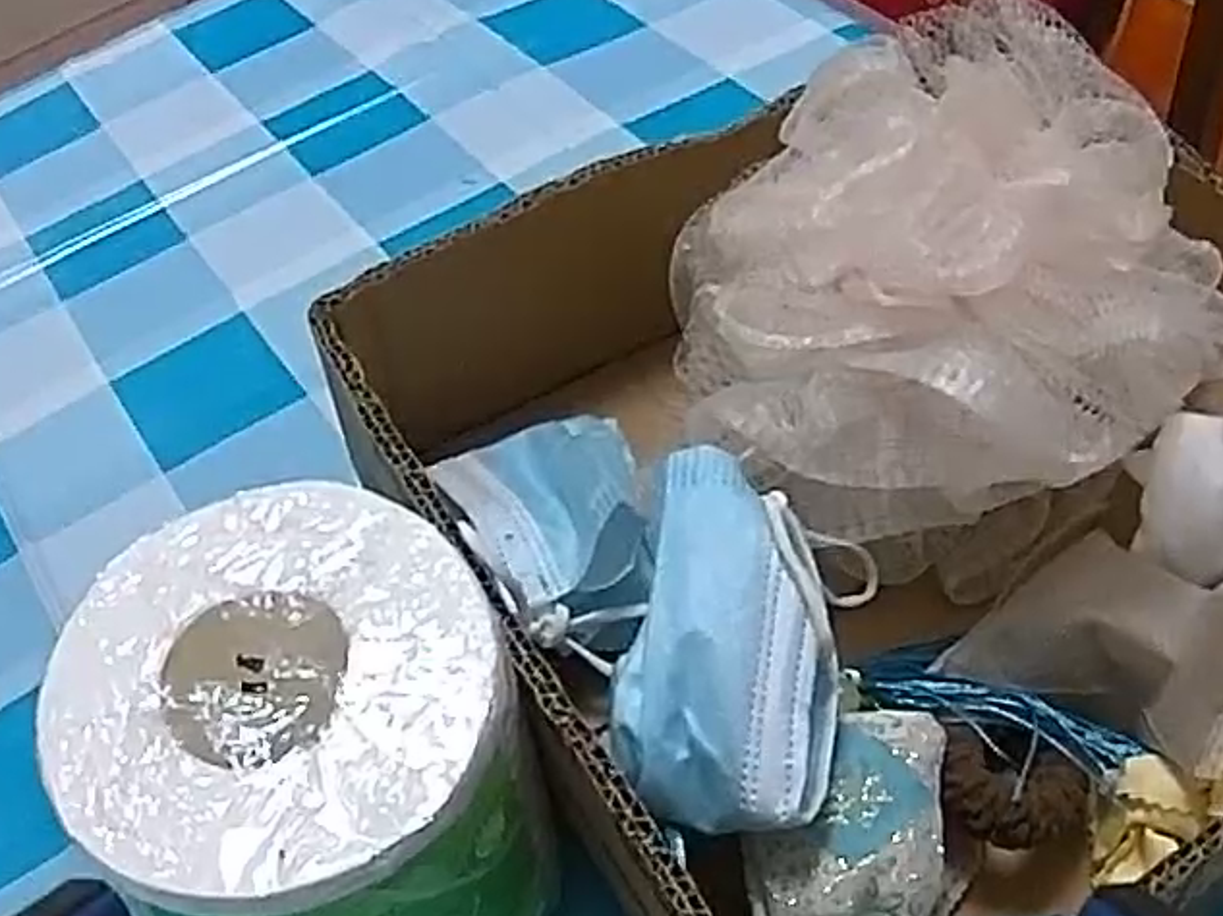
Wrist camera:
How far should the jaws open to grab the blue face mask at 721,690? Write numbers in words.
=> forty-three millimetres
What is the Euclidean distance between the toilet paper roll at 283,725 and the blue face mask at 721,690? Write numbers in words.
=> ninety-two millimetres
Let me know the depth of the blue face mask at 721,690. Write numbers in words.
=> three hundred three millimetres
